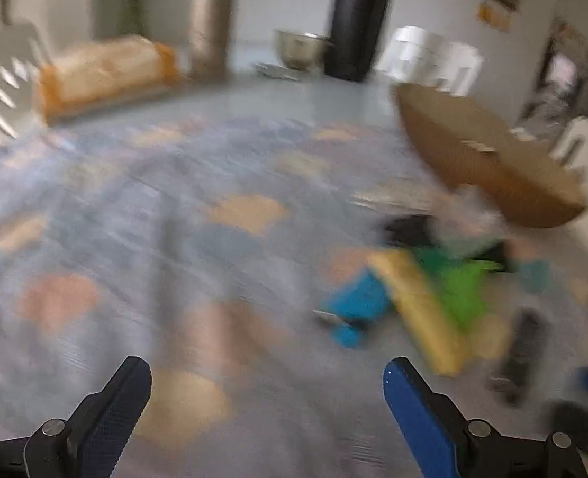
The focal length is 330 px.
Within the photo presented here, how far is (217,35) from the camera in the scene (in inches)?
16.25

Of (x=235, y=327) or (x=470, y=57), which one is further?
(x=470, y=57)

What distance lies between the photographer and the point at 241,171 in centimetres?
26.4

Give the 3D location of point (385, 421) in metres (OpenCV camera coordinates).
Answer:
(0.045, 0.083, 0.130)

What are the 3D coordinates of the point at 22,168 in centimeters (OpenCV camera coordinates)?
(-25.8, -7.7, 22.9)

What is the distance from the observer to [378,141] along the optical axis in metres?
0.367

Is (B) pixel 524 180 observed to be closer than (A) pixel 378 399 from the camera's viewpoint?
No

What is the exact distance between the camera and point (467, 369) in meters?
0.158

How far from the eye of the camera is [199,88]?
1.425 ft

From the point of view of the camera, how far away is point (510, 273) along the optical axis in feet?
0.760

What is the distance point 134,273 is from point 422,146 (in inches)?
10.19

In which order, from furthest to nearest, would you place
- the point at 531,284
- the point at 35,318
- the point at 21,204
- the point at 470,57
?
1. the point at 470,57
2. the point at 531,284
3. the point at 21,204
4. the point at 35,318

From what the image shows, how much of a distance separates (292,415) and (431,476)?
0.075 metres

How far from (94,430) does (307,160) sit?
0.272 meters

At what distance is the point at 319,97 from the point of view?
473 millimetres

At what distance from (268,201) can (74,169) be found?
0.575 ft

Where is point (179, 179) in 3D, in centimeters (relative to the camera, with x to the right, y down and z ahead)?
(-8.9, -4.8, 24.2)

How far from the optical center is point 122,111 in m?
0.343

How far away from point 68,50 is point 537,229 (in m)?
1.003

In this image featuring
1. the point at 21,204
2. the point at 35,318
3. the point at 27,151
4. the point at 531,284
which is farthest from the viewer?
the point at 27,151

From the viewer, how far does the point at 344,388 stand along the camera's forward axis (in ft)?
0.460

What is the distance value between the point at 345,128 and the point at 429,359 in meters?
0.297

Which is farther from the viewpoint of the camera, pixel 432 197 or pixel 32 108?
pixel 32 108
